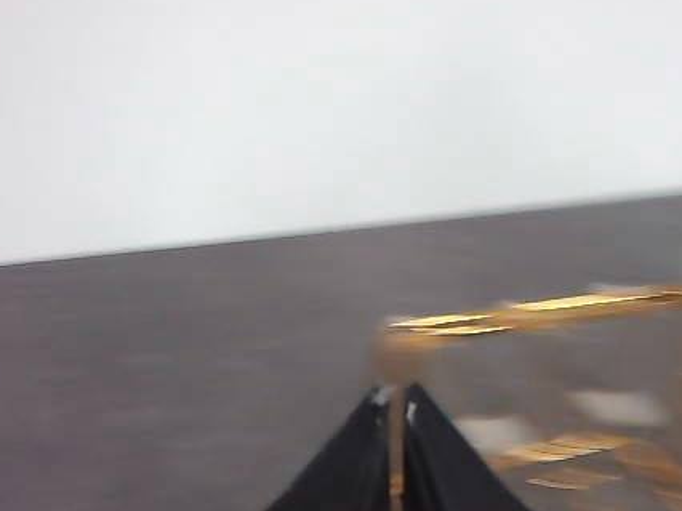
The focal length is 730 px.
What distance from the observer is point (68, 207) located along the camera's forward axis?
774 mm

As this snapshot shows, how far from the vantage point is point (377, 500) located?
0.10 metres

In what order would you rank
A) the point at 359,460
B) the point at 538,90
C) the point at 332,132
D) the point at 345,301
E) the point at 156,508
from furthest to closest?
the point at 538,90, the point at 332,132, the point at 345,301, the point at 156,508, the point at 359,460

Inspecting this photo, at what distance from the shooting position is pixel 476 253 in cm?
86.0

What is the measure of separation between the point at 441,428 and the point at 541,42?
871 millimetres

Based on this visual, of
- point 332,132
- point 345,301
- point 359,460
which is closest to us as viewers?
point 359,460

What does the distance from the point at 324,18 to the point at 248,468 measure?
473mm

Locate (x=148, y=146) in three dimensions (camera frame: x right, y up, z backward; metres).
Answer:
(-0.200, 0.114, -0.773)

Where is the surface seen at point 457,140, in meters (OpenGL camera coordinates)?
(0.149, 0.149, -0.922)

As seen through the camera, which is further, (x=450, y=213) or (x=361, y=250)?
(x=450, y=213)

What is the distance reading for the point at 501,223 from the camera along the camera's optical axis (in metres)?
0.94

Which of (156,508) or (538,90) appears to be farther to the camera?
(538,90)

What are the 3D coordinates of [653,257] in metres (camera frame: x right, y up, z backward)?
(0.391, -0.002, -0.884)

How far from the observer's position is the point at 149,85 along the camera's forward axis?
74.3 centimetres

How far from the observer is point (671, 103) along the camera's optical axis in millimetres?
1005

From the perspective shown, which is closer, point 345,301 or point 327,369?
point 327,369

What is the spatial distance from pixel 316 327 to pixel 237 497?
21.7 cm

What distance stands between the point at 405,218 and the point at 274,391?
1.262 ft

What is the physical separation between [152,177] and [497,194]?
0.46 metres

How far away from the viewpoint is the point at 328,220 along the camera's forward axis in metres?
0.90

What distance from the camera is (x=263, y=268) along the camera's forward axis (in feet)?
2.62

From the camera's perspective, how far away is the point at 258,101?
791mm

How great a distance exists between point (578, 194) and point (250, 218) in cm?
48.4
